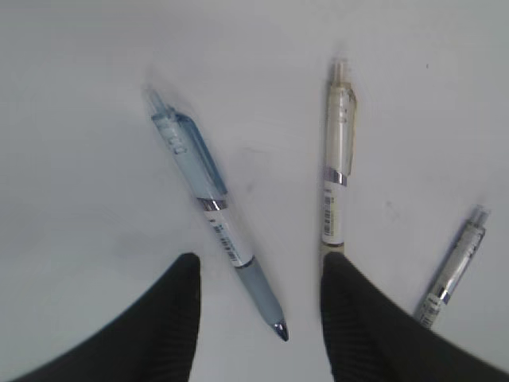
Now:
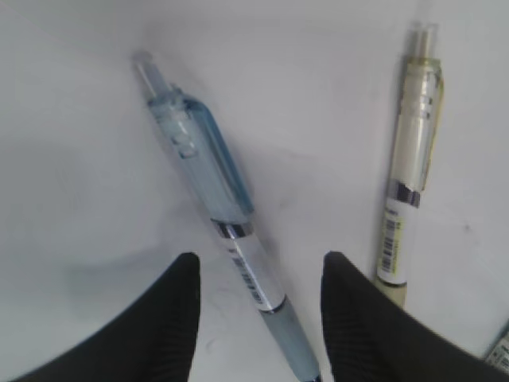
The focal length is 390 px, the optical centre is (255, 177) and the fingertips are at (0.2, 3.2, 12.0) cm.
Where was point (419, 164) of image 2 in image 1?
[343, 155]
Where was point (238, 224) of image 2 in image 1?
[216, 200]
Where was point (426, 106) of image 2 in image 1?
[343, 114]
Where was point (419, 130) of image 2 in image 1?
[340, 130]
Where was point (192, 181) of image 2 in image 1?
[182, 170]
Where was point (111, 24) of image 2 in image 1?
[126, 65]
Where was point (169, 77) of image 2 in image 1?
[166, 100]
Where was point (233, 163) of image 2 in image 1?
[211, 157]
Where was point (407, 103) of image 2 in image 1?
[331, 113]
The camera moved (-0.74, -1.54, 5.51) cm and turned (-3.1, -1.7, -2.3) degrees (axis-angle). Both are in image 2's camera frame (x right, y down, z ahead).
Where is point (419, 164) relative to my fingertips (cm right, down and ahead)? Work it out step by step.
In image 1: (343, 155)
Lens distortion: small
Corrected for the turn = (343, 155) rotated by (3.1, 1.7, 2.3) degrees = (357, 137)
Disparity in x = 357 - 419 = -62 px
Pixels from centre = 357 - 255 = 102 px
Depth = (focal length · move right - pixels from centre · move ahead) / disparity = (390 · (-0.74) - 102 · 5.51) / (-62) = (-288.6 - 562.02) / (-62) = -850.62 / (-62) = 13.7 cm
Right of the camera = (x - centre x) · depth / focal length = (419 - 255) · 13.7 / 390 = 5.8 cm
Down from the camera = (y - centre y) · depth / focal length = (164 - 177) · 13.7 / 390 = -0.5 cm
Offset = (right, down, depth) - fingertips = (5.8, -0.5, 13.7) - (0.2, 3.2, 12.0) = (5.6, -3.7, 1.7) cm
Between the fingers? no
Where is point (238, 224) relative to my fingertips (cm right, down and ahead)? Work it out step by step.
In image 1: (216, 200)
Lens distortion: small
Corrected for the turn = (216, 200) rotated by (3.1, 1.7, 2.3) degrees = (227, 178)
Disparity in y = 178 - 224 = -46 px
Pixels from centre = 178 - 177 = 1 px
Depth = (focal length · move down - pixels from centre · move ahead) / disparity = (390 · (-1.54) - 1 · 5.51) / (-46) = (-600.6 - 5.51) / (-46) = -606.11 / (-46) = 13.2 cm
Right of the camera = (x - centre x) · depth / focal length = (238 - 255) · 13.2 / 390 = -0.6 cm
Down from the camera = (y - centre y) · depth / focal length = (224 - 177) · 13.2 / 390 = 1.6 cm
Offset = (right, down, depth) - fingertips = (-0.6, 1.6, 13.2) - (0.2, 3.2, 12.0) = (-0.8, -1.6, 1.2) cm
Between the fingers? no
